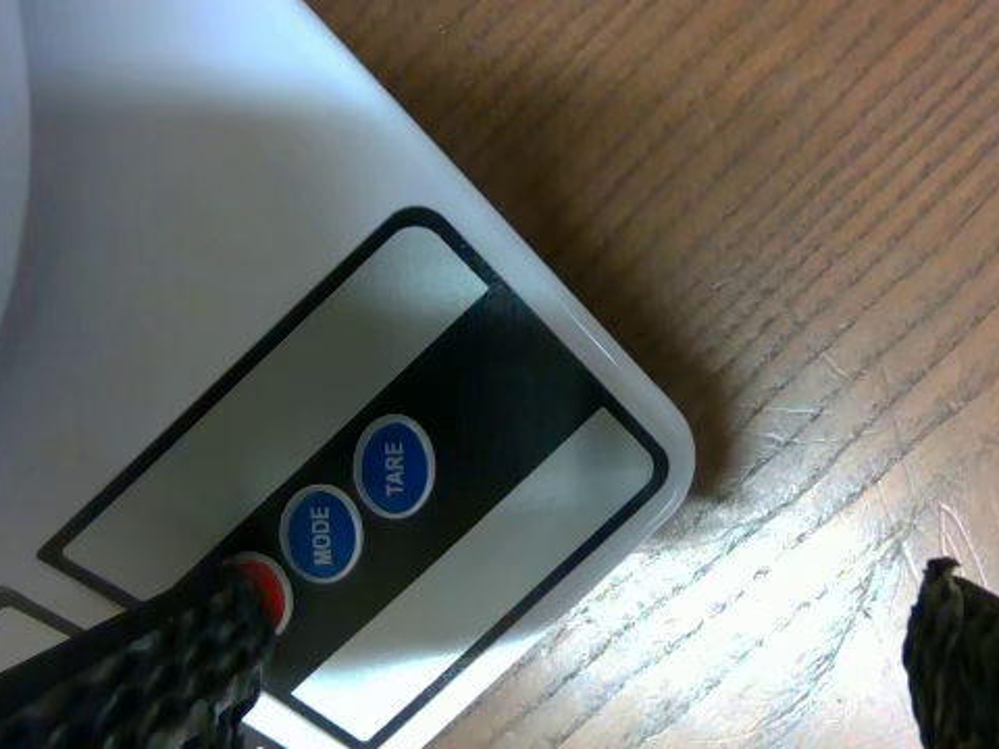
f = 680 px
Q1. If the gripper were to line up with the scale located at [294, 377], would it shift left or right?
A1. Left

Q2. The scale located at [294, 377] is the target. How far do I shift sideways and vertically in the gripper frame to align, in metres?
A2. Left 0.038m, then up 0.033m

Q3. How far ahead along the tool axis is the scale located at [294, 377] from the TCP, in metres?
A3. 0.008m

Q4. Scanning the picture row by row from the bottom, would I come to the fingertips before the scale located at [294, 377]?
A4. Yes

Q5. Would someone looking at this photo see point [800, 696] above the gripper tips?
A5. No

